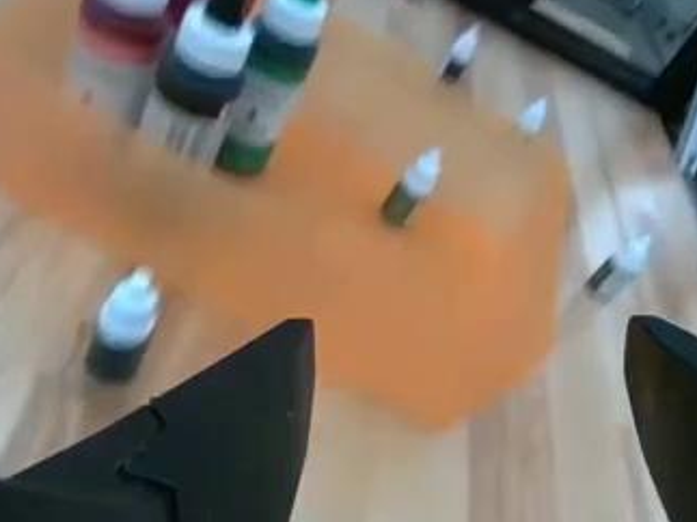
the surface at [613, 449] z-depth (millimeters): 373
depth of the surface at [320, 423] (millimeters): 303
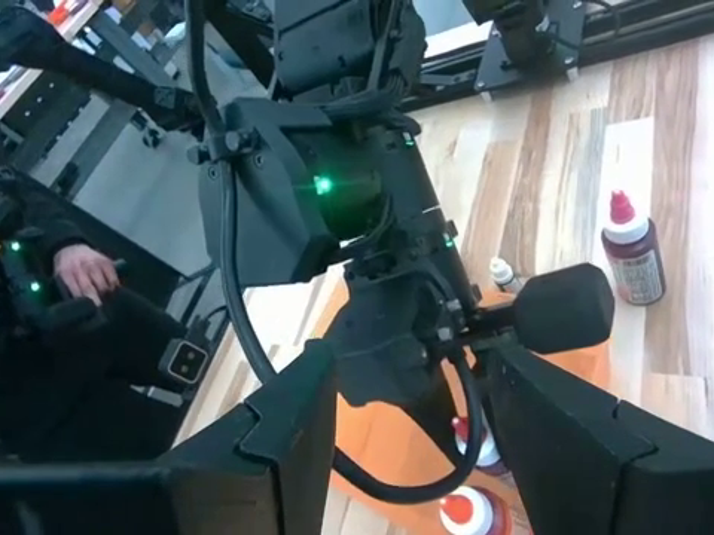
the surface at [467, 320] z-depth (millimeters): 257
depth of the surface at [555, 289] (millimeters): 227
